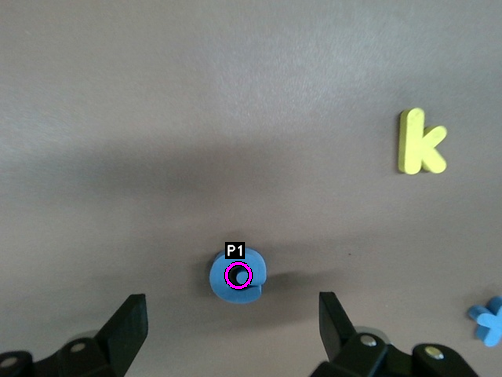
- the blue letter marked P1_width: 3.2cm
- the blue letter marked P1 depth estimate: 16.8cm
